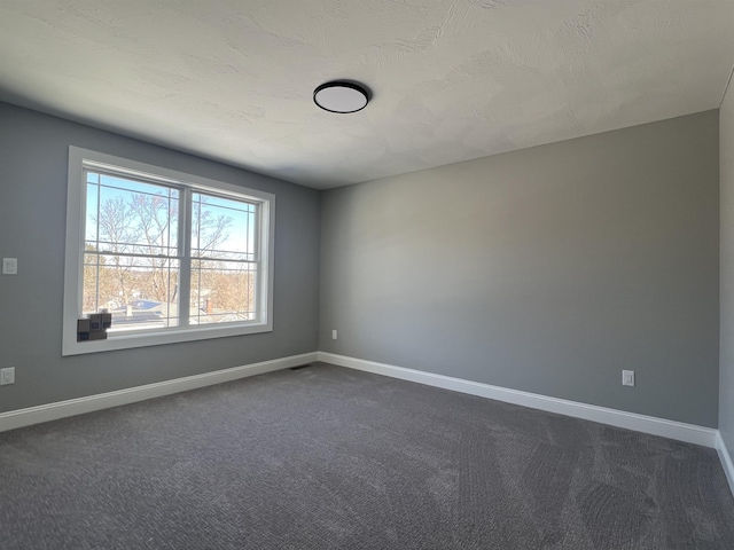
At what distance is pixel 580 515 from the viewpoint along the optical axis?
1867mm

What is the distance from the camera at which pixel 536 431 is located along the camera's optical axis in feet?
9.53

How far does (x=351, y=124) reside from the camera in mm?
3105

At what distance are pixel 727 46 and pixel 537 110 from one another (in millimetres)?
1057

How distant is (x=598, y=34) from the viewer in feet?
6.38

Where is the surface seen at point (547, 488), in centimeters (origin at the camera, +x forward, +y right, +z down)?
(210, 106, 125)

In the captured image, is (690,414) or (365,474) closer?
(365,474)

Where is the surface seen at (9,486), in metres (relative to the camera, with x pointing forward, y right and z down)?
(2.04, -2.04, 1.21)

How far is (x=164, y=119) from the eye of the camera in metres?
3.04

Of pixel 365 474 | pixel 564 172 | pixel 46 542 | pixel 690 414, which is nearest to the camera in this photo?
pixel 46 542

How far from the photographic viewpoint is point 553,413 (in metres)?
3.33

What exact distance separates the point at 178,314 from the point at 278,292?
1.28 m

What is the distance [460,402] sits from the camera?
3.59m

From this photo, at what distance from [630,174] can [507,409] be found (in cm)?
235

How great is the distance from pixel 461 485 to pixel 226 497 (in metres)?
1.35

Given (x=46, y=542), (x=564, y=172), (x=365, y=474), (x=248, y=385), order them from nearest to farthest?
1. (x=46, y=542)
2. (x=365, y=474)
3. (x=564, y=172)
4. (x=248, y=385)

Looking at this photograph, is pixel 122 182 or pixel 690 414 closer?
pixel 690 414

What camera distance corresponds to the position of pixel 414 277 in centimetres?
441

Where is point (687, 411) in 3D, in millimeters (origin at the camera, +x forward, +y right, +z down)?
(2777, 2490, 1065)

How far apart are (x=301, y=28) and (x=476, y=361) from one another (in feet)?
11.0

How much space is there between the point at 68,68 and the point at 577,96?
3.47 meters

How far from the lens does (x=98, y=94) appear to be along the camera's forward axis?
263 centimetres

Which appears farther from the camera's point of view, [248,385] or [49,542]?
[248,385]
